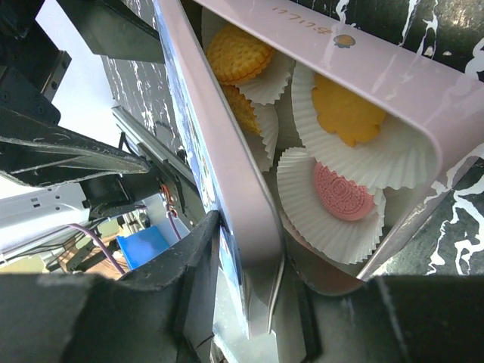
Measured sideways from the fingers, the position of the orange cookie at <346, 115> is 0.053 m right.
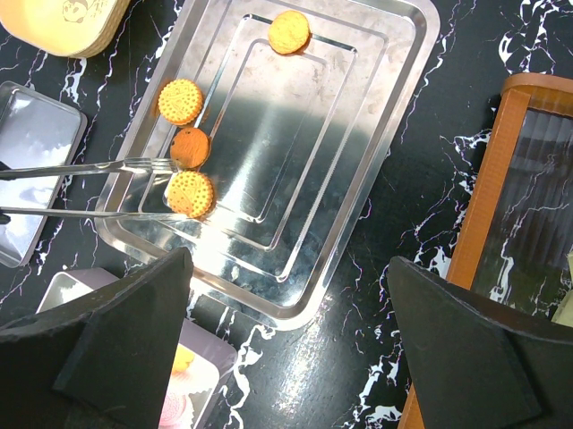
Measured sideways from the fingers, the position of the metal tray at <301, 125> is 0.014 m right.
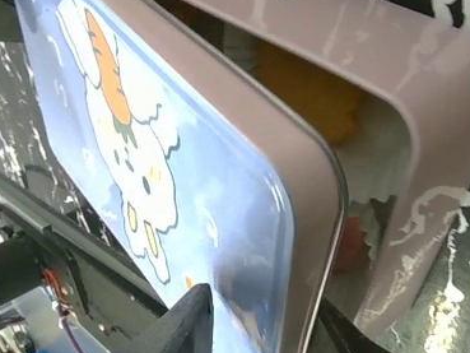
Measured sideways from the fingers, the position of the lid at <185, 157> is 0.018 m left.
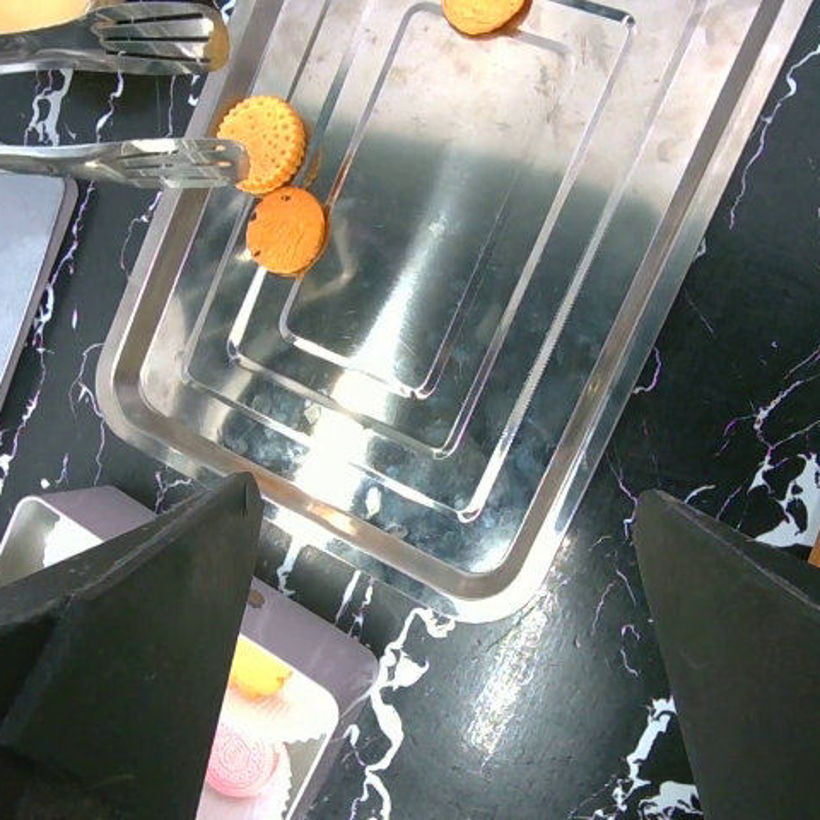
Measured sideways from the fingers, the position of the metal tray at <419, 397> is 0.011 m left.
